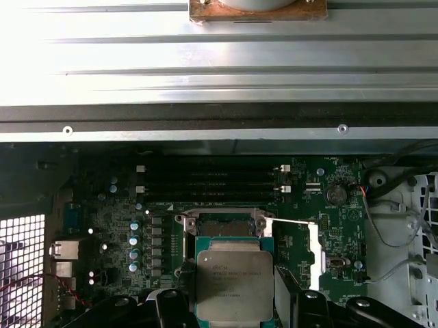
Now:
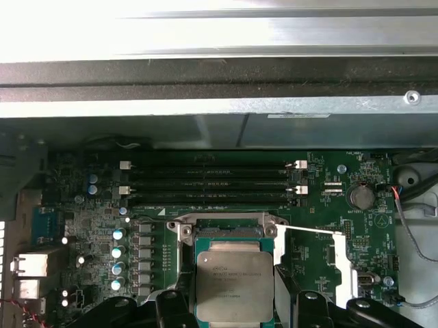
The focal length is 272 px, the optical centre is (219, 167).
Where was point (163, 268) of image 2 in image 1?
[171, 253]
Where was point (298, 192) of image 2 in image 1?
[282, 191]
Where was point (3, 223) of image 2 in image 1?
[43, 215]
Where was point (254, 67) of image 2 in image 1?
[239, 109]
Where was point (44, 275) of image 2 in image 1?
[76, 258]
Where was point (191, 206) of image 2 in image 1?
[195, 203]
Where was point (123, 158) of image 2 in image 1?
[139, 163]
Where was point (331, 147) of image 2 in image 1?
[311, 154]
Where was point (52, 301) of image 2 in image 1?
[80, 281]
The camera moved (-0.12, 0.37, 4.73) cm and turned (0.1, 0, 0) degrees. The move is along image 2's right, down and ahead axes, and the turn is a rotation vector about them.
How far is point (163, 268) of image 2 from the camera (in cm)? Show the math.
In image 1: (171, 253)
Lens distortion: small
Corrected for the turn = (171, 253) rotated by (-0.1, 0, 0) degrees = (171, 254)
Disparity in y = 254 - 268 = -14 px
Pixels from centre = 254 - 167 = 87 px
Depth = (focal length · move down - pixels from centre · move ahead) / disparity = (272 · 0.37 - 87 · 4.73) / (-14) = (100.64 - 411.51) / (-14) = -310.87 / (-14) = 22.2 cm
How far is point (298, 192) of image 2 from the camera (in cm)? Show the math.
In image 1: (282, 191)
Lens distortion: small
Corrected for the turn = (282, 191) rotated by (-0.1, 0, 0) degrees = (282, 191)
Disparity in x = 282 - 298 = -16 px
Pixels from centre = 282 - 219 = 63 px
Depth = (focal length · move right - pixels from centre · move ahead) / disparity = (272 · (-0.12) - 63 · 4.73) / (-16) = (-32.64 - 297.99) / (-16) = -330.63 / (-16) = 20.7 cm
